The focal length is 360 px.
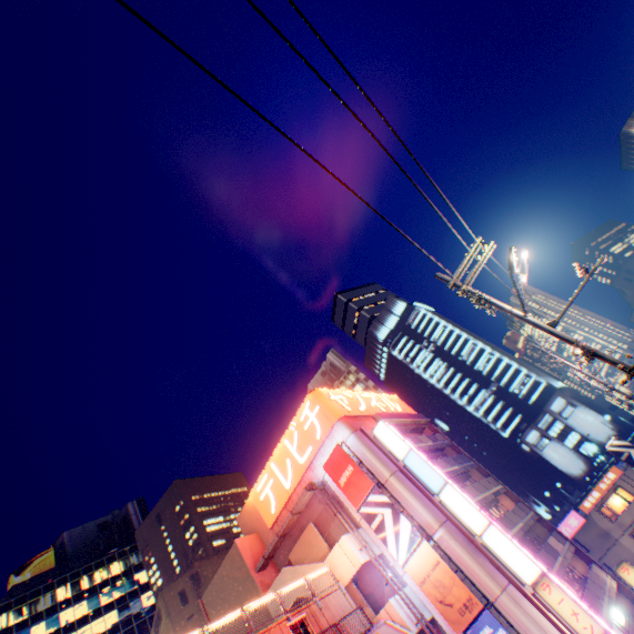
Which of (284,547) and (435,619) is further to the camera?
(284,547)

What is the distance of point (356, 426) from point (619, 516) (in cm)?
3028

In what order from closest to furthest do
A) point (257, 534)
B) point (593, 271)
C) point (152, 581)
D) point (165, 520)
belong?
point (593, 271) < point (257, 534) < point (152, 581) < point (165, 520)

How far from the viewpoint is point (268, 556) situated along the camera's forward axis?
2937cm

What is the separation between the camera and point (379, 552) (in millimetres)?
24818

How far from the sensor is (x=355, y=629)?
20.0 metres

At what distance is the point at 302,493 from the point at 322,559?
484cm

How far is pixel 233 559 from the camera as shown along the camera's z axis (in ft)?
103

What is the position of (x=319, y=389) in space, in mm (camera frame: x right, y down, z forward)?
(248, 6977, 33036)

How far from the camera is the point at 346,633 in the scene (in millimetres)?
19479

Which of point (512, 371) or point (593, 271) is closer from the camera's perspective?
point (593, 271)

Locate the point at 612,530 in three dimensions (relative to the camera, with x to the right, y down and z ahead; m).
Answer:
(30.43, 22.17, 35.38)

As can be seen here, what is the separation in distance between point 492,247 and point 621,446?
41313mm

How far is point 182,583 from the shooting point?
51.5 m

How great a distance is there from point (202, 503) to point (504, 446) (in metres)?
56.7

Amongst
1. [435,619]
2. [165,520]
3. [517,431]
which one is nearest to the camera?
[435,619]

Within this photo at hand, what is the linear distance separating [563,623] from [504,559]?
3.83 metres

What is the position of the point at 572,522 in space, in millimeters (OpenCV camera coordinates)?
(27734, 22520, 37380)

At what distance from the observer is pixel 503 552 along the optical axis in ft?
71.4

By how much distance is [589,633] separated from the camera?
18460mm

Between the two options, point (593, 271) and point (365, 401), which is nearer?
point (593, 271)

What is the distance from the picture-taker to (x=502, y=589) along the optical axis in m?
20.2

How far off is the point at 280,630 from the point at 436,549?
11.0m
